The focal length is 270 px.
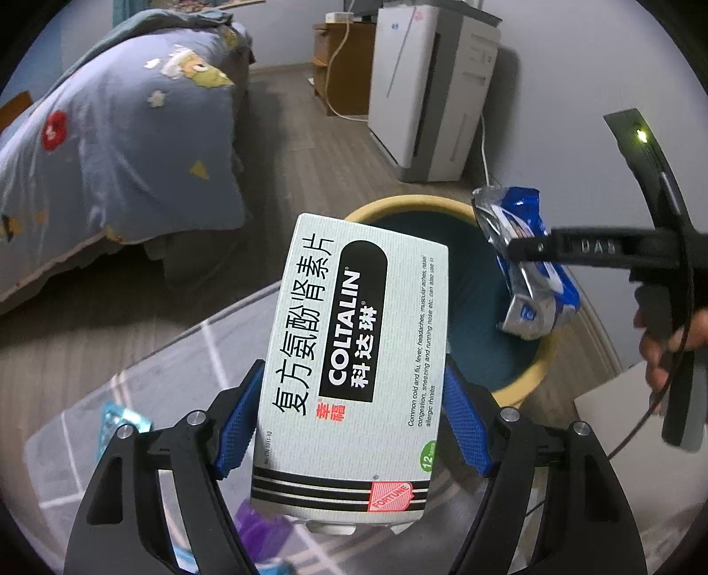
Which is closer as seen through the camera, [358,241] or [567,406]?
[358,241]

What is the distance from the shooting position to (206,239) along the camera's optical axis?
0.498 metres

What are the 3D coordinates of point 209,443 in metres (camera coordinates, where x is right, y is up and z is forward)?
(-0.042, -0.044, 0.062)

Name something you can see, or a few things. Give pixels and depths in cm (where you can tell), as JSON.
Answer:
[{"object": "white appliance", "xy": [429, 89], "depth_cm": 53.9}, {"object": "blue duvet", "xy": [120, 146]}, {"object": "grey checked mat", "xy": [186, 367], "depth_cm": 21.4}, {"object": "blister pack", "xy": [117, 423]}, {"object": "pale green Coltalin medicine box", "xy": [354, 367], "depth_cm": 9.7}]

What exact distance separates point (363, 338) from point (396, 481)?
59mm

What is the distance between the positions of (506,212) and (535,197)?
0.159ft

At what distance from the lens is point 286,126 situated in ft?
3.389

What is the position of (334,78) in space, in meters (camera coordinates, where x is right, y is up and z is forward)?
(-0.087, 0.962, 0.951)

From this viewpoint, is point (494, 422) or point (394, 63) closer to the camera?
point (494, 422)

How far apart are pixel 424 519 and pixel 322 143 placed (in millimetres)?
1094

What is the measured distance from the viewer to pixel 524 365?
22.6 cm

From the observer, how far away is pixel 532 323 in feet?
0.573

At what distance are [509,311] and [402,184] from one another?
69.9 cm

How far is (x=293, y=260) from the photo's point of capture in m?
0.104

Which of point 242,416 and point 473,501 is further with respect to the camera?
point 473,501

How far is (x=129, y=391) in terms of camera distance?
0.190 metres

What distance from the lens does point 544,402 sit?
1.386 ft

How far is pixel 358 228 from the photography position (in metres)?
0.112
